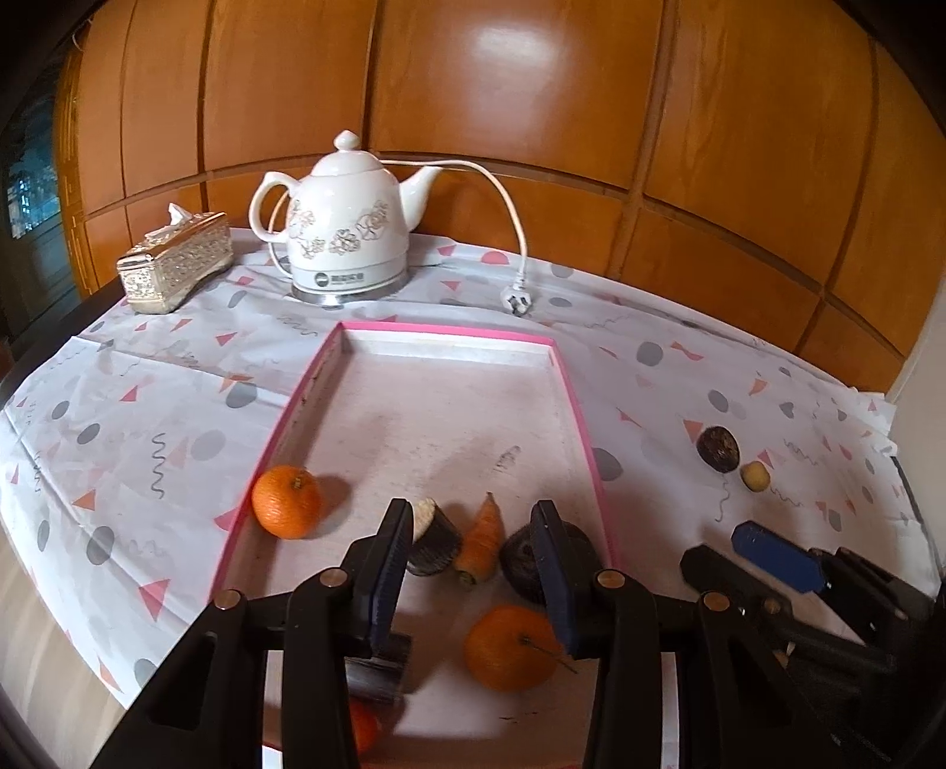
the small carrot, width
Tell me briefly. That'd be about 1.9 centimeters.
What's farther from the viewpoint: the pink tray or the tangerine? Tell me briefly. Probably the pink tray.
What distance separates the small carrot from the camera? Tell me briefly. Roughly 17.0 centimeters from the viewpoint.
